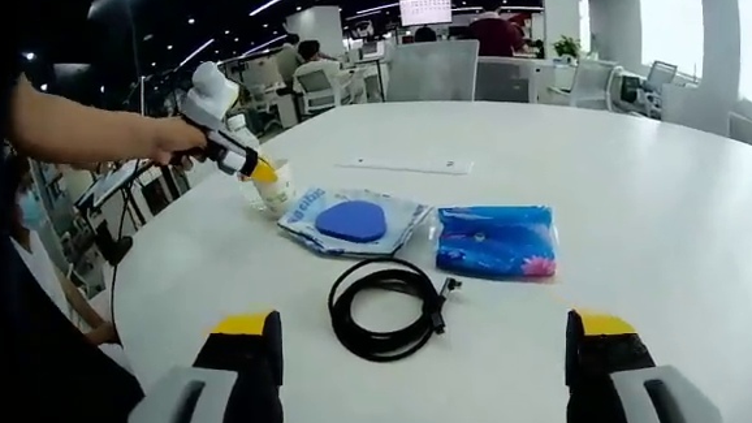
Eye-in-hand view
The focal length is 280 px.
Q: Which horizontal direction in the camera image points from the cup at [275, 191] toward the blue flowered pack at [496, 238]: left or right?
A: Right.
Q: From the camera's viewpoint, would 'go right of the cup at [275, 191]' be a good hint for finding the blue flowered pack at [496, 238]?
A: Yes.
